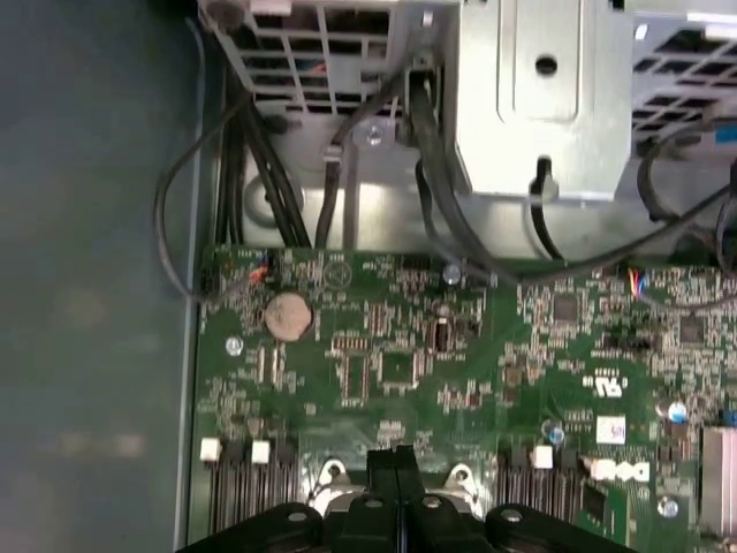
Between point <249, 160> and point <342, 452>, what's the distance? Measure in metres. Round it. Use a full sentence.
The segment joining point <249, 160> and point <342, 452> has a length of 0.14 metres.

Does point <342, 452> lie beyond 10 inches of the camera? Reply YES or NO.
NO

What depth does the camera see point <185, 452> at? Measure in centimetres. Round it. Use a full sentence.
Point <185, 452> sits 19 centimetres from the camera.

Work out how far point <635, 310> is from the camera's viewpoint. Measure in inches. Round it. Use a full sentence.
The range from the camera to point <635, 310> is 8 inches.

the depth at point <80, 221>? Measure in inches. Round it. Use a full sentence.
Point <80, 221> has a depth from the camera of 5 inches.

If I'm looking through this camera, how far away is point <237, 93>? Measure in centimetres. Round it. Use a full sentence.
From the viewpoint of this photo, point <237, 93> is 19 centimetres away.

